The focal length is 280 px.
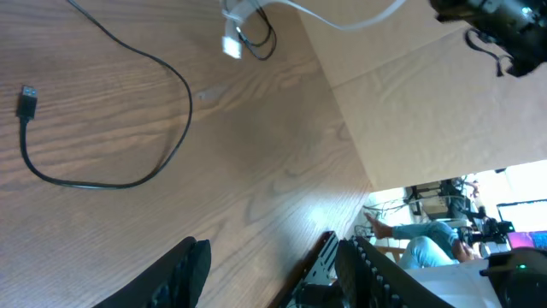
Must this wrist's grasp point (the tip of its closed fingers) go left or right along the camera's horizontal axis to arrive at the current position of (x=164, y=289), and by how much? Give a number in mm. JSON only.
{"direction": "left", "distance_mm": 26}

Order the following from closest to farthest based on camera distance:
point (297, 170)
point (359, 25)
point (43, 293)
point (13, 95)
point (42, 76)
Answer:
point (43, 293)
point (13, 95)
point (42, 76)
point (297, 170)
point (359, 25)

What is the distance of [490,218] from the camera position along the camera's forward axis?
190.0 cm

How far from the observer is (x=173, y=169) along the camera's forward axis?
1.491 feet

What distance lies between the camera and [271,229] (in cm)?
58.4

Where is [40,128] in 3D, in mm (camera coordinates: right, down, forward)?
(-288, -31, 336)

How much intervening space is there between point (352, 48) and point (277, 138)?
0.426 metres

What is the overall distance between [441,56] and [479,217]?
1.746 meters

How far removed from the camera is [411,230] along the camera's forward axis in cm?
201.6

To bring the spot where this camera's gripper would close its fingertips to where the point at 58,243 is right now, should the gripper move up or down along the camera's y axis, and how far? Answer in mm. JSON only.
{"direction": "down", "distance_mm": 71}

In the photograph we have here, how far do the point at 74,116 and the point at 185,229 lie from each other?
22.5 cm

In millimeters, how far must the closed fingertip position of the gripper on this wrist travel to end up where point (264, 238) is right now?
488

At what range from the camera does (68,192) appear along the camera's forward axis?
342mm

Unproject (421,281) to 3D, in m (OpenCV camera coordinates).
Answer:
(0.220, 0.192, 0.415)

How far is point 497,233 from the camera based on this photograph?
1814 millimetres

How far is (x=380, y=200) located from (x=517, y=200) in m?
1.161

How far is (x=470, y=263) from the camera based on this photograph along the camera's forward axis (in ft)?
1.293

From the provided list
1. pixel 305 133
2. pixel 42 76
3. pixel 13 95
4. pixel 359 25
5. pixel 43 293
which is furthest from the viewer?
pixel 359 25

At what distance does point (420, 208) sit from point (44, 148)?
3770 millimetres

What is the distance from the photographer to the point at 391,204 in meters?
3.160

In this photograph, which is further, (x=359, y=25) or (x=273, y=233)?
(x=359, y=25)

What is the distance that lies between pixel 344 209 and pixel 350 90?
1.282 feet

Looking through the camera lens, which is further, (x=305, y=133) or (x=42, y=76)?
(x=305, y=133)

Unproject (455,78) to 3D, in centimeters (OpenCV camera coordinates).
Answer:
(49.2, -20.9, 75.4)

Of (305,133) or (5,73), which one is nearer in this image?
(5,73)

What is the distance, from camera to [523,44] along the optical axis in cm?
31.1

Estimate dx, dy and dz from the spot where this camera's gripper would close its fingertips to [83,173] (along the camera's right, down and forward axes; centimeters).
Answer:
(-25.0, -0.9, 26.4)
